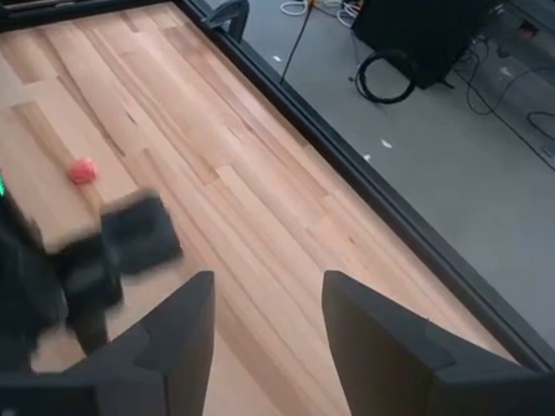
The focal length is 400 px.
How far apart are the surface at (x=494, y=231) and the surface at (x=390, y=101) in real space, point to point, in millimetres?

817

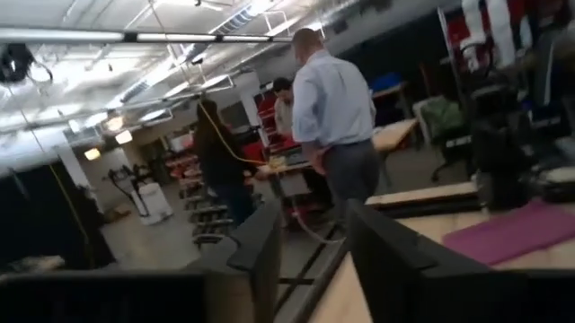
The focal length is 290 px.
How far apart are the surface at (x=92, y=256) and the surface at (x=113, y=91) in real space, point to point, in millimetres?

2732

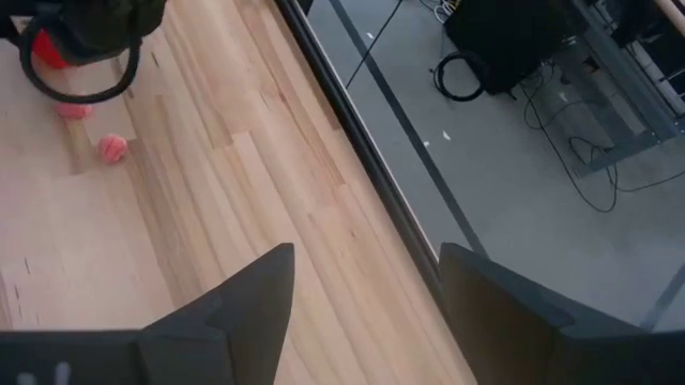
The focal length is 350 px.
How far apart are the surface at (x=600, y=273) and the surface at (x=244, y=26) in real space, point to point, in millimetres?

2428

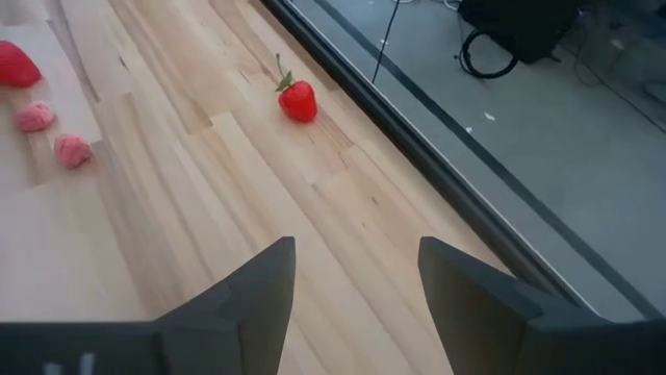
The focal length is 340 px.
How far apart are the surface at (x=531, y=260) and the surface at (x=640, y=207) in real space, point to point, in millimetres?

1784

